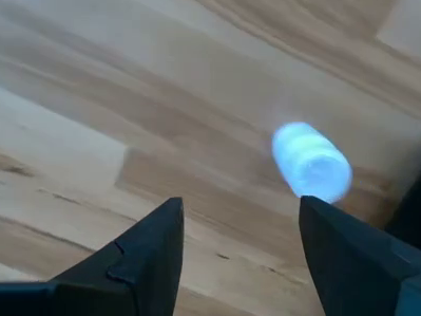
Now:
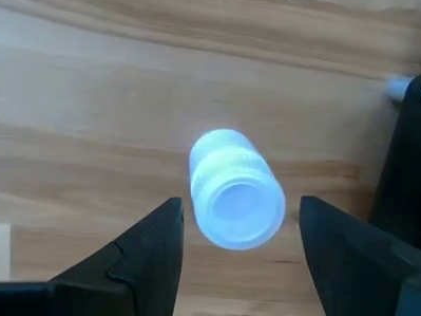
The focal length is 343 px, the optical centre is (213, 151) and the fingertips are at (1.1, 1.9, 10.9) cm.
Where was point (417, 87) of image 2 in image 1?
out of view
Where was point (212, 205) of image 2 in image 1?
[303, 170]
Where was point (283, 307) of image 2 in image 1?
[300, 270]
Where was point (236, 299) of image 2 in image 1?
[269, 254]
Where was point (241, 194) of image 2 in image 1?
[323, 167]
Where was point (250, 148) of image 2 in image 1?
[323, 142]
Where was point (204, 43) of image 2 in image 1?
[311, 58]
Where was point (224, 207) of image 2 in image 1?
[311, 172]
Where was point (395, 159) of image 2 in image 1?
out of view
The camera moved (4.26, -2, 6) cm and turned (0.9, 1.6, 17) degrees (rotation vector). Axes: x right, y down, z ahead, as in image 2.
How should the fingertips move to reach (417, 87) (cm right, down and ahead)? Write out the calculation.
Same point in image 1: out of view, so can't triangulate
Depth ≈ 15.6 cm
Right of the camera ≈ 9.4 cm
Down from the camera ≈ -3.0 cm
From the fingertips = (right, down, depth) - fingertips = (9.4, -3.0, 15.6) - (1.1, 1.9, 10.9) = (8.3, -4.9, 4.7) cm
Is that point where the fingertips would close? no
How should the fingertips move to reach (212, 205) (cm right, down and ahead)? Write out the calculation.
Same point in image 1: (303, 170)
Lens distortion: small
With the camera's turn undone = (303, 170) rotated by (-0.9, -1.6, -17) degrees = (295, 150)
Shift in x = 295 - 212 = 83 px
Pixels from centre = 295 - 213 = 82 px
Depth = (focal length · move right - pixels from centre · move ahead) / shift = (343 · 4.26 - 82 · 6) / 83 = (1461.18 - 492) / 83 = 969.18 / 83 = 11.7 cm
Right of the camera = (x - centre x) · depth / focal length = (212 - 213) · 11.7 / 343 = 0.0 cm
Down from the camera = (y - centre y) · depth / focal length = (205 - 151) · 11.7 / 343 = 1.8 cm
From the fingertips = (right, down, depth) - fingertips = (0.0, 1.8, 11.7) - (1.1, 1.9, 10.9) = (-1.1, -0.1, 0.8) cm
Is that point where the fingertips would close? maybe
